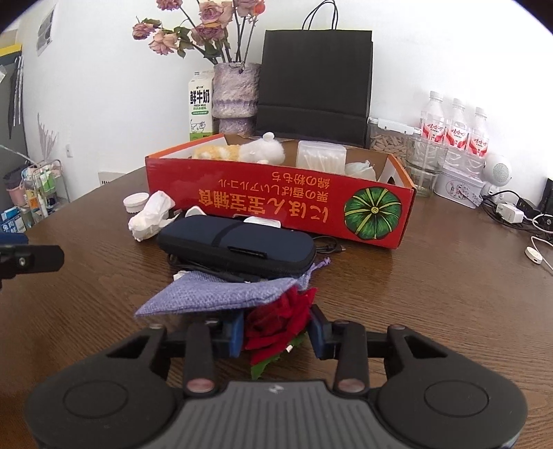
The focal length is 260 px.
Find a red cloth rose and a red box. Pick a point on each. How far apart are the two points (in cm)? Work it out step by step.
Red cloth rose: at (273, 325), depth ~ 12.3 cm
Red box: at (340, 206), depth ~ 25.2 cm
Difference in the image plane ~ 10.5 cm
Depth difference = 25.2 - 12.3 = 12.9 cm
Total distance = sqrt(difference in the image plane**2 + depth difference**2) = sqrt(10.5**2 + 12.9**2) = 16.6 cm
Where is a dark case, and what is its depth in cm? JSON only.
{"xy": [229, 245], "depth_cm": 19.4}
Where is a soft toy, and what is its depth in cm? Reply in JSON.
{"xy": [265, 150], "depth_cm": 34.0}
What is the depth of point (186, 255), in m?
0.207
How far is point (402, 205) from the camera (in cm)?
23.1
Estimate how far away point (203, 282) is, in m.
0.170
